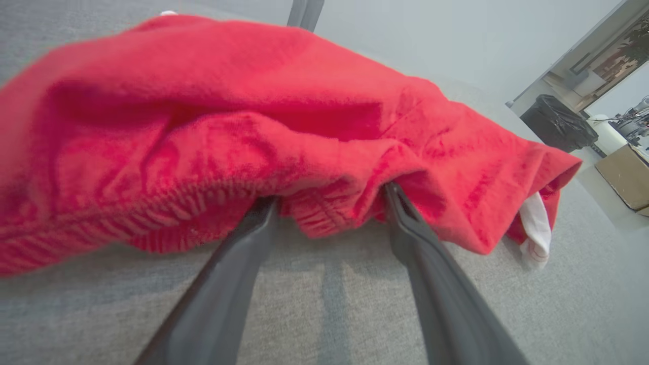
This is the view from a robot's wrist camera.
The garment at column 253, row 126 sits 7.6 centimeters from the camera.
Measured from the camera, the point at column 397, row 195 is 9.3 centimeters away.
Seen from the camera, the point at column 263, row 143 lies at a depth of 7.6 centimeters.
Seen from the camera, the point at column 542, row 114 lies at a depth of 100.7 centimeters.
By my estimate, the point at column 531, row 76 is 96.8 centimeters from the camera.
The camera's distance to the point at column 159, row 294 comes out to 9.6 centimeters.
